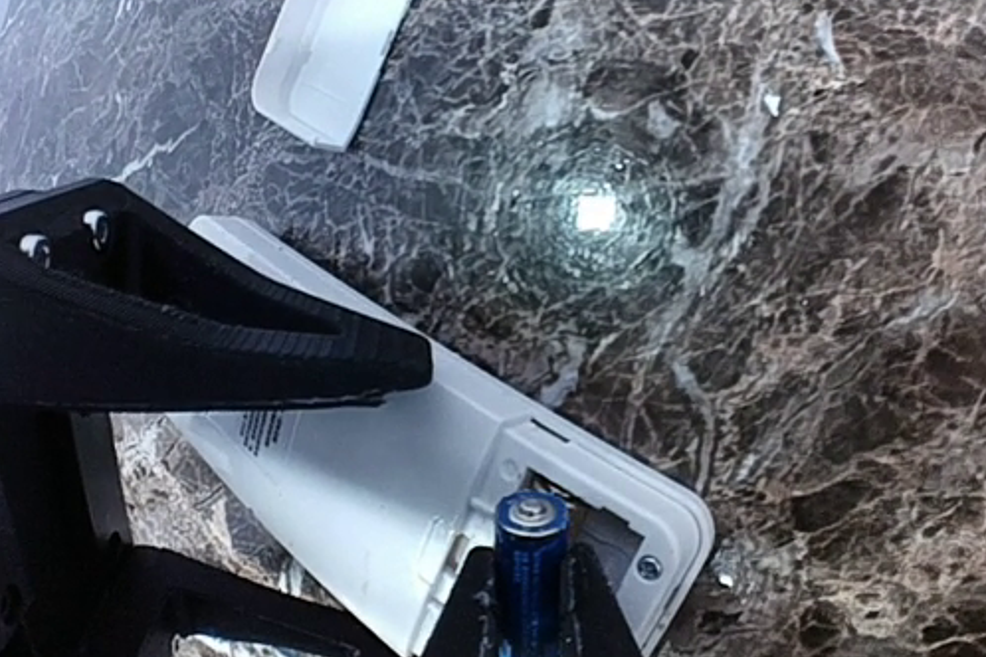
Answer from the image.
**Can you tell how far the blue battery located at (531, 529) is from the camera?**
~3 inches

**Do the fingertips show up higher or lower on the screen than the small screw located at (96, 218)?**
lower

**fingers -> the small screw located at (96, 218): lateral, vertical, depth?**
3 inches to the left, then 2 inches up, then 1 inch forward

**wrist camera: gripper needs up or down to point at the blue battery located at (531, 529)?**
up

